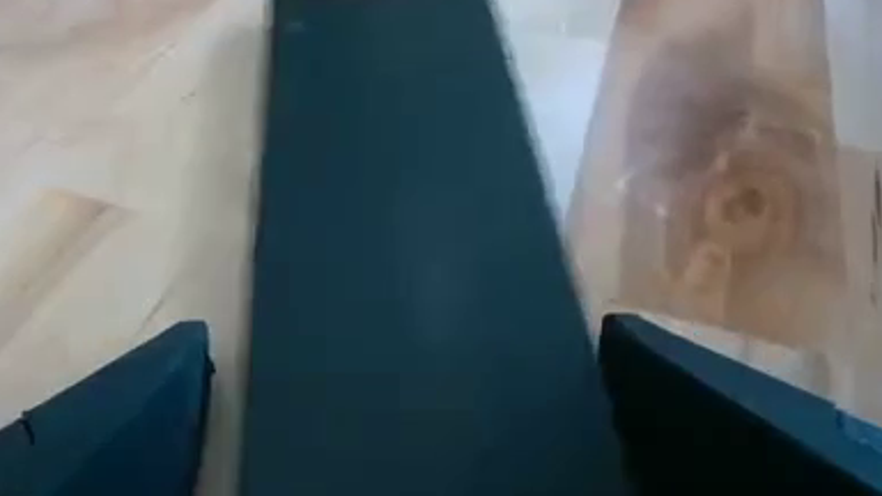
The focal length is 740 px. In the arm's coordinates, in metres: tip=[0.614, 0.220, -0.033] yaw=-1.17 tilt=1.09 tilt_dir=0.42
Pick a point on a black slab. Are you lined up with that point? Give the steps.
Black slab: at (409, 327)
Going straight down, the gripper lands at: (431, 358)
Offset right in the image ≈ -0.003 m
Offset up in the image ≈ 0.000 m
Image right, in the arm's axes = (cos(yaw), sin(yaw)) = (cos(-1.17), sin(-1.17)) = (0.390, -0.921)
Image up, in the arm's axes = (-sin(yaw), cos(yaw)) = (0.921, 0.390)
Move = offset right · image right + offset up · image up = -0.003 · (0.390, -0.921) + 0.000 · (0.921, 0.390) = (-0.001, 0.003) m
New position = tip + move = (0.614, 0.220) + (-0.001, 0.003) = (0.613, 0.223) m
Length of the move = √((-0.001)² + 0.003²) = 0.003 m
Lined up (within 0.02 m)? 0.003 < 0.02, so yes
